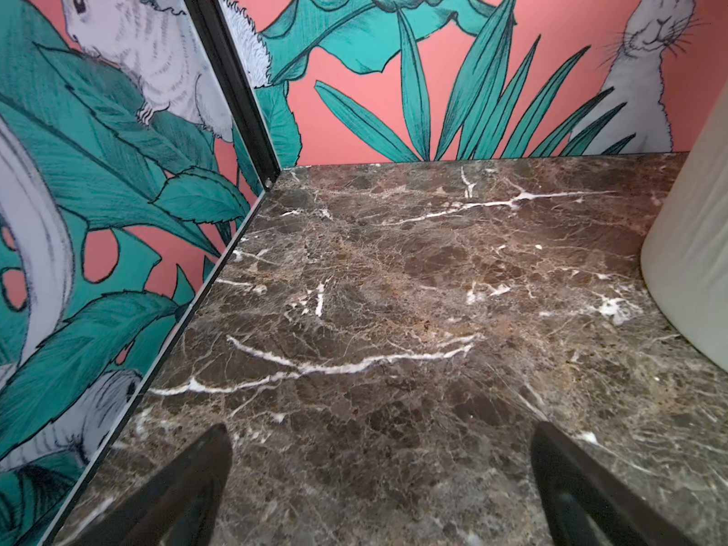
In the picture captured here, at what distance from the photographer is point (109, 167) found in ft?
0.985

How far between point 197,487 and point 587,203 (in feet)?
1.377

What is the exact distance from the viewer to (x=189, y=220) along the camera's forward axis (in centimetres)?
39.8

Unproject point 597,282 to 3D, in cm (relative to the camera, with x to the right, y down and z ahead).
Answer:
(21.8, 0.8, 27.4)

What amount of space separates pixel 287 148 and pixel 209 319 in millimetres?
314

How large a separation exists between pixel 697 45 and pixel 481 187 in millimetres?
287

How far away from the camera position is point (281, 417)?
0.247m

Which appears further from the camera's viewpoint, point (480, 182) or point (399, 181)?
point (399, 181)

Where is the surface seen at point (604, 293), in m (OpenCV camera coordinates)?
(0.217, 0.017, 0.266)

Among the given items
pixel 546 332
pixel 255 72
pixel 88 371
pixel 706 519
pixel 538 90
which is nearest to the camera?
pixel 706 519

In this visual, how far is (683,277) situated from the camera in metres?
0.214

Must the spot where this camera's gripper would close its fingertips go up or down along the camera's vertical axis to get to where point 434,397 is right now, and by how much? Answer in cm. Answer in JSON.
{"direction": "down", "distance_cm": 4.1}

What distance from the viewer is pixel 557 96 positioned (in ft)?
1.298

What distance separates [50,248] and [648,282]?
1.639ft

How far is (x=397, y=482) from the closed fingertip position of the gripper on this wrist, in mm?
138

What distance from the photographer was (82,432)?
0.948ft

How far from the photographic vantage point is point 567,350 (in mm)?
241

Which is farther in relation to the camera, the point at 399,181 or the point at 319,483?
the point at 399,181

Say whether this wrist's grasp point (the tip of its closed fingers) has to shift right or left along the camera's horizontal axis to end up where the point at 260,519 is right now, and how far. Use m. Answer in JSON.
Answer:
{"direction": "left", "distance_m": 0.070}

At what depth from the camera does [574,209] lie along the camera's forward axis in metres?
0.339

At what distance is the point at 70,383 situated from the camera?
0.278 metres

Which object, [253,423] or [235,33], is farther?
[235,33]

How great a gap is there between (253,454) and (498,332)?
0.212m

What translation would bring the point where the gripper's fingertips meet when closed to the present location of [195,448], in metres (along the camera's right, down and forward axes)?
(-0.047, -0.006, -0.013)

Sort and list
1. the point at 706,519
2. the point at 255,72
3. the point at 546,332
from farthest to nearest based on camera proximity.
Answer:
the point at 255,72, the point at 546,332, the point at 706,519

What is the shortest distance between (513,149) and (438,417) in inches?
15.71

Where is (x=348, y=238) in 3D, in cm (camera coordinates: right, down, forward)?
(-1.7, -3.9, 37.0)
